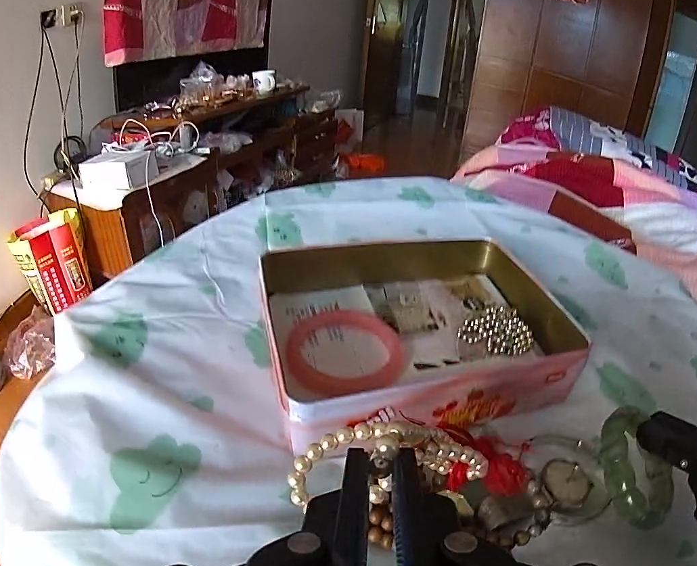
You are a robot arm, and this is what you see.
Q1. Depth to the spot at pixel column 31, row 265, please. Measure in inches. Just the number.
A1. 40.8

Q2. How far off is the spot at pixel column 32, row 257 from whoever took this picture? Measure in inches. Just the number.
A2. 40.1

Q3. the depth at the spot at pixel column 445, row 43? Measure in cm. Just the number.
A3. 441.3

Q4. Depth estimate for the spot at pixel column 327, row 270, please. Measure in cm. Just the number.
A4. 32.9

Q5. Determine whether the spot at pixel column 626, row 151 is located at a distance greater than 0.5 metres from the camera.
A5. yep

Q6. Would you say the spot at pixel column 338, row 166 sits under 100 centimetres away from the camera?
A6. nope

